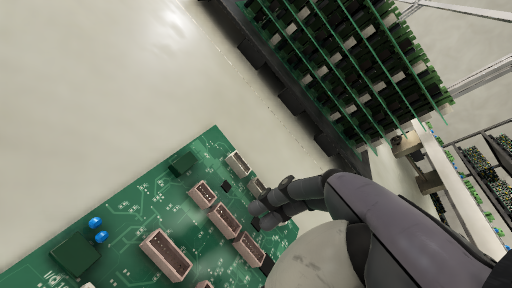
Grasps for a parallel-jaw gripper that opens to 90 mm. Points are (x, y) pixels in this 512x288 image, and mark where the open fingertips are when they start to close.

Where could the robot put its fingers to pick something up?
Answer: [[162, 193], [197, 143]]

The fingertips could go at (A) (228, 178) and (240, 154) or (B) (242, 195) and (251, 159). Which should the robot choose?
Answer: A

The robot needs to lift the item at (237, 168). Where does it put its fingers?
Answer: [[226, 176], [243, 156]]

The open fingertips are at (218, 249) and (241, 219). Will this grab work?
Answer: Yes

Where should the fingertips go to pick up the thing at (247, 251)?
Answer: [[213, 244], [236, 210]]

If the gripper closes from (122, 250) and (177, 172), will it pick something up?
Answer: No

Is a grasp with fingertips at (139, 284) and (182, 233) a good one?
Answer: Yes

